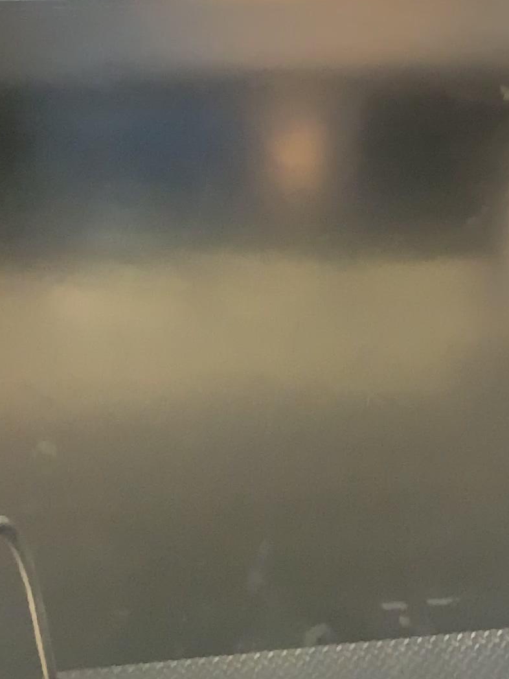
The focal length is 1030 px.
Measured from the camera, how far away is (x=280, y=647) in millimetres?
3512

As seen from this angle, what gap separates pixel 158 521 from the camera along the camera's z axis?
406 cm

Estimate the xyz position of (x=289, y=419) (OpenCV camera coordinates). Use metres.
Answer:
(0.15, 0.34, 4.51)

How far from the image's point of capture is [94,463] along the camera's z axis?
429 cm

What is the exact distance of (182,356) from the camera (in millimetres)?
4834

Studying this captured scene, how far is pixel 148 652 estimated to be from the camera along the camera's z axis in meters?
3.51

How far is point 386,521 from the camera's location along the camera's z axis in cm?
405

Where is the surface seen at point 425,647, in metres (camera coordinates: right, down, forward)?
(0.55, 0.99, 3.46)

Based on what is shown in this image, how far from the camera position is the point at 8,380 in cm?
469

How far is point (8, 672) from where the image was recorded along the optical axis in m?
3.48

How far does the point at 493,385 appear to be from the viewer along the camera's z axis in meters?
4.64
